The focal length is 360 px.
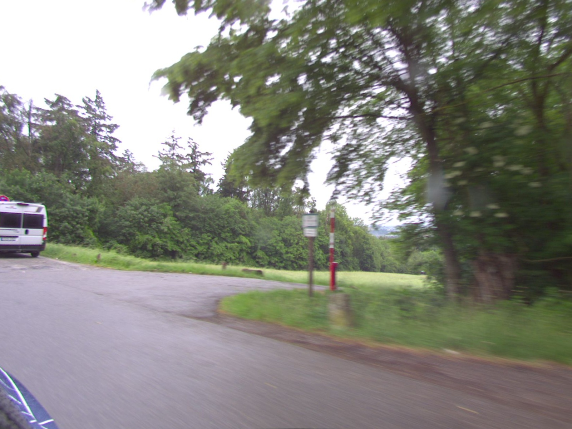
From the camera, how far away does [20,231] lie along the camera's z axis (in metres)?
16.4

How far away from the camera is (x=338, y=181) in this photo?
11471 millimetres

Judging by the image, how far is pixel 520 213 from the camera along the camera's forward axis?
25.0 ft

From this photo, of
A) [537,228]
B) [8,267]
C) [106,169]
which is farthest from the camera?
[106,169]

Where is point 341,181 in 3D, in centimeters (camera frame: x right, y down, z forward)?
(165, -96, 1048)

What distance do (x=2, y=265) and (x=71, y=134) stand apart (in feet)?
172

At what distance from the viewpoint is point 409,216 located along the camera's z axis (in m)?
17.0

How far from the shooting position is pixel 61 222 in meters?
52.7

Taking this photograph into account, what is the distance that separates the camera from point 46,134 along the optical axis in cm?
6089

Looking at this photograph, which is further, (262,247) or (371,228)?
(262,247)

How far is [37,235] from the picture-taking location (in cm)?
1689

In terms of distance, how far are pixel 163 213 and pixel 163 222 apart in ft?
8.93

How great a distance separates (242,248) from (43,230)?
56.9m

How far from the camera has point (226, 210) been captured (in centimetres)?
7382

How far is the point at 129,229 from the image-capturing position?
57.9 metres

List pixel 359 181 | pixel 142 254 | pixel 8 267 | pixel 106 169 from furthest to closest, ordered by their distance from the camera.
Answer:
pixel 106 169 → pixel 142 254 → pixel 8 267 → pixel 359 181

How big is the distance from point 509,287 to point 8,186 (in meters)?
58.7

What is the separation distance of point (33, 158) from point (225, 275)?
54133 millimetres

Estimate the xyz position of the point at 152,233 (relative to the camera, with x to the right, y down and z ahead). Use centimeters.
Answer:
(-2178, 303, 5939)

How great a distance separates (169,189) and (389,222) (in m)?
66.1

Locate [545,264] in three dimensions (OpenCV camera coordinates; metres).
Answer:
(5.52, 1.04, 7.40)

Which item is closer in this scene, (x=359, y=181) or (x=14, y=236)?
(x=359, y=181)

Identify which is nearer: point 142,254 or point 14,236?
point 14,236
